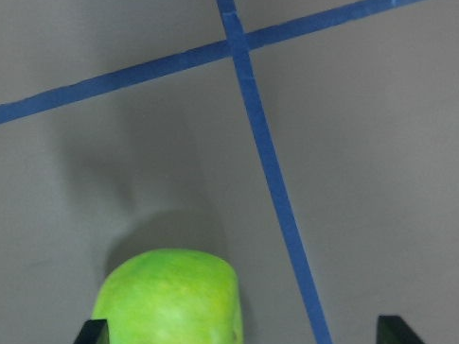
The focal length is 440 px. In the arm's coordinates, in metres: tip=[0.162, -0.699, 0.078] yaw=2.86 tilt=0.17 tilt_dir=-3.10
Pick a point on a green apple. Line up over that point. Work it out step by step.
Green apple: pixel (168, 302)
Spot straight below the gripper: (220, 290)
Offset right in the picture ~ -0.023 m
Offset up in the picture ~ -0.002 m
Picture right, in the arm's axes = (cos(yaw), sin(yaw)) = (cos(2.86), sin(2.86)) = (-0.961, 0.278)
Picture up, in the arm's axes = (-sin(yaw), cos(yaw)) = (-0.278, -0.961)
Move = offset right * picture right + offset up * picture up = -0.023 * (-0.961, 0.278) + (-0.002) * (-0.278, -0.961) = (0.023, -0.004) m
Target = tip + move = (0.162, -0.699) + (0.023, -0.004) = (0.185, -0.703) m
Length of the move = sqrt(0.023**2 + (-0.004)**2) = 0.023 m
Lined up already (within 0.02 m)? 0.023 >= 0.02, so no
